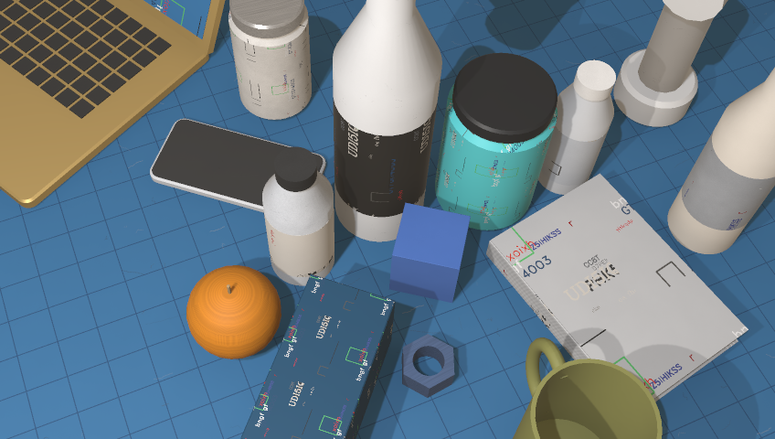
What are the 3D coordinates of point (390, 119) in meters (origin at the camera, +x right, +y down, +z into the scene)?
(0.002, -0.069, 0.645)

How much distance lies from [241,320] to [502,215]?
233mm

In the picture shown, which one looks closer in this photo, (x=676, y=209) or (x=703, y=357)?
(x=703, y=357)

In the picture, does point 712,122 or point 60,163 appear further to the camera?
point 712,122

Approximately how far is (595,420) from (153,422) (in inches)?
12.88

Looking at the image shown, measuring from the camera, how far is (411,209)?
738 millimetres

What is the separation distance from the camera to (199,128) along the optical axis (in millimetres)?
832

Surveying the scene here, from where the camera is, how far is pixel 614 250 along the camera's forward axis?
767mm

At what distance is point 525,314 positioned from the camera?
760 millimetres

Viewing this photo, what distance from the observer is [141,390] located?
0.714 m

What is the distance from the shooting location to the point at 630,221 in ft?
2.566

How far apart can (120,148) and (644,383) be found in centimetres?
48.3

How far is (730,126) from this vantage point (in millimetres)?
684

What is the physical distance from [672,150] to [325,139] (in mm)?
313

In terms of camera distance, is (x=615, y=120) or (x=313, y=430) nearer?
(x=313, y=430)

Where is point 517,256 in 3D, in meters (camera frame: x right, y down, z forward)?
(0.105, 0.030, 0.761)

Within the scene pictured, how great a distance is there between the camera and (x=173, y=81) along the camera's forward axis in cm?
85.5
